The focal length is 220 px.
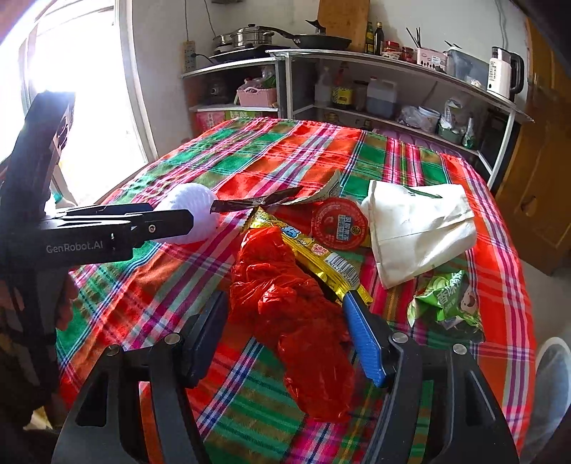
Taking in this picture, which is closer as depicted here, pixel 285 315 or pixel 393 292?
pixel 285 315

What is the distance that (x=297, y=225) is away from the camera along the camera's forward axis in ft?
0.663

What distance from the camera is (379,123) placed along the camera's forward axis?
101.0cm

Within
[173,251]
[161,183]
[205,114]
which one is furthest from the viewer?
[205,114]

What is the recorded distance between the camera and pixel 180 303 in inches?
5.84

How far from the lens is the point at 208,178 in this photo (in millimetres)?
276

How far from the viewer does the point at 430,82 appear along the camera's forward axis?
0.777m

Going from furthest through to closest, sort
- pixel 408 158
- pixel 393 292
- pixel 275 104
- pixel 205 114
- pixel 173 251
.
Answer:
1. pixel 205 114
2. pixel 275 104
3. pixel 408 158
4. pixel 173 251
5. pixel 393 292

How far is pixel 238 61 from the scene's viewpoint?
2.717 ft

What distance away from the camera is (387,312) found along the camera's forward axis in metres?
0.142

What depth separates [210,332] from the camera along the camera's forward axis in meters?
0.082

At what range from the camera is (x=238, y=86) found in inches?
41.45

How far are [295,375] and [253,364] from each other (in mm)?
47

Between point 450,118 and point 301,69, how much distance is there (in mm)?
804

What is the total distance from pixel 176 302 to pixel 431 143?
1.295 meters

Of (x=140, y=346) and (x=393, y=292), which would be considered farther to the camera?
(x=393, y=292)

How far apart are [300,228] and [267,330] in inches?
4.64

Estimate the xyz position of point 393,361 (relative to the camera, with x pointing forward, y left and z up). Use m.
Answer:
(0.063, -0.040, -0.044)

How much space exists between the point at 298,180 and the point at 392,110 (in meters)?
1.045

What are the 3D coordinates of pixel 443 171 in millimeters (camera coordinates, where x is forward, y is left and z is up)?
(288, -271, 117)

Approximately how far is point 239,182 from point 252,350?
0.194 metres

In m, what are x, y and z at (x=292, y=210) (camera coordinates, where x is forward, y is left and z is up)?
(0.210, -0.008, 0.028)

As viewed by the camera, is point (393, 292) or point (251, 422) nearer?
point (251, 422)
